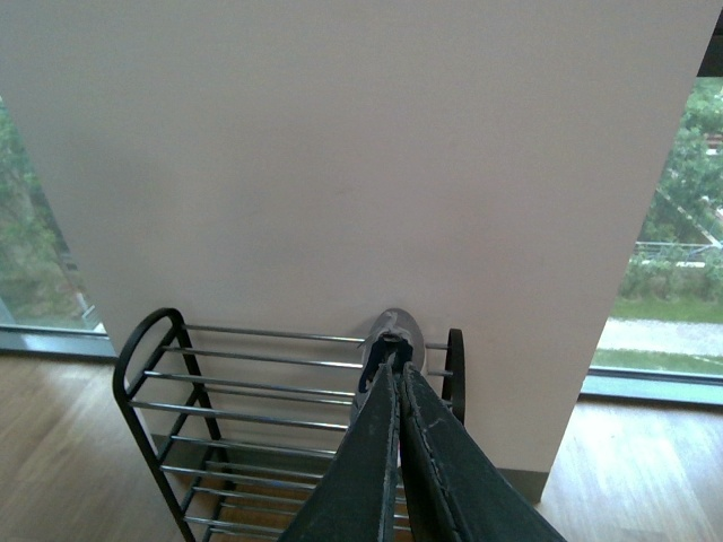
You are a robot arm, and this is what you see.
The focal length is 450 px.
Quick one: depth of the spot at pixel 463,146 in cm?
57.9 centimetres.
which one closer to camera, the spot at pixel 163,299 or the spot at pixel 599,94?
The spot at pixel 599,94.
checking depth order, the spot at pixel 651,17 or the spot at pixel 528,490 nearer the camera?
The spot at pixel 651,17.
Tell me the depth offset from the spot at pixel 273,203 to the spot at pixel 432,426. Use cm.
-58.1 centimetres.
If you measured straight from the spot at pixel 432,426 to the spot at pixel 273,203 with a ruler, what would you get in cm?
61.2 centimetres.
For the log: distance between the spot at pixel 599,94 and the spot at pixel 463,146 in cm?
16.5 centimetres.
